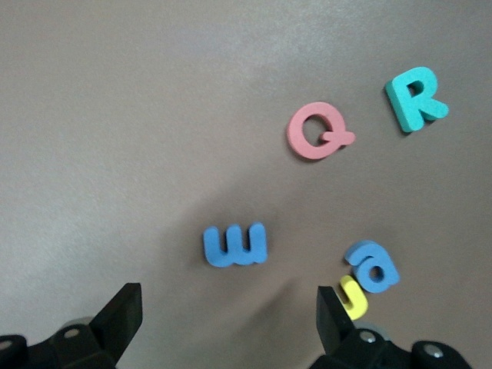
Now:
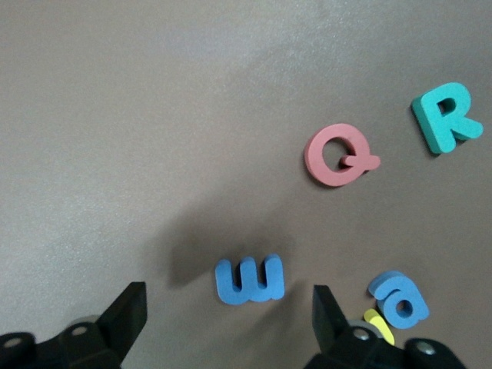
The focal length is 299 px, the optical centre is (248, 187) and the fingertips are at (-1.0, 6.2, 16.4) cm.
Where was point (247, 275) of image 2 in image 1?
[233, 241]
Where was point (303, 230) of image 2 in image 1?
[285, 200]
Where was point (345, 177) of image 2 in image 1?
[323, 151]
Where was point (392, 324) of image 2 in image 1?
[365, 288]
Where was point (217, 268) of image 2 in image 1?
[206, 233]
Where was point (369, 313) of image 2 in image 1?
[345, 279]
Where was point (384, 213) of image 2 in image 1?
[359, 186]
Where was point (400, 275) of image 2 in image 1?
[373, 243]
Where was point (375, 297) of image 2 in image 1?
[350, 264]
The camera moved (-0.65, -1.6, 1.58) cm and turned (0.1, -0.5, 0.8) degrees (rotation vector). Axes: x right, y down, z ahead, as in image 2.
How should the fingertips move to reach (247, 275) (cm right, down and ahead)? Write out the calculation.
In image 1: (233, 241)
Lens distortion: small
Without the rotation = (233, 241) rotated by (-0.1, 0.5, -0.8) degrees = (236, 242)
Disparity in y = 242 - 275 = -33 px
Pixels from centre = 242 - 187 = 55 px
Depth = (focal length × move down - pixels from centre × move ahead) / disparity = (299 × (-1.6) - 55 × 1.58) / (-33) = (-478.4 - 86.9) / (-33) = -565.3 / (-33) = 17.1 cm
Right of the camera = (x - centre x) × depth / focal length = (247 - 248) × 17.1 / 299 = -0.1 cm
Down from the camera = (y - centre y) × depth / focal length = (275 - 187) × 17.1 / 299 = 5.0 cm
From the fingertips = (right, down, depth) - fingertips = (-0.1, 5.0, 17.1) - (-1.0, 6.2, 16.4) = (0.9, -1.2, 0.7) cm
Would the fingertips close on that exact spot? maybe
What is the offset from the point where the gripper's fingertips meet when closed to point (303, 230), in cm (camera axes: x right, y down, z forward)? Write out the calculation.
In image 1: (285, 200)
Lens distortion: small
Without the rotation = (285, 200) rotated by (-0.1, 0.5, -0.8) degrees = (288, 200)
Disparity in y = 200 - 230 = -30 px
Pixels from centre = 200 - 187 = 13 px
Depth = (focal length × move down - pixels from centre × move ahead) / disparity = (299 × (-1.6) - 13 × 1.58) / (-30) = (-478.4 - 20.54) / (-30) = -498.94 / (-30) = 16.6 cm
Right of the camera = (x - centre x) × depth / focal length = (303 - 248) × 16.6 / 299 = 3.1 cm
Down from the camera = (y - centre y) × depth / focal length = (230 - 187) × 16.6 / 299 = 2.4 cm
From the fingertips = (right, down, depth) - fingertips = (3.1, 2.4, 16.6) - (-1.0, 6.2, 16.4) = (4.1, -3.8, 0.2) cm
Would the fingertips close on that exact spot? no
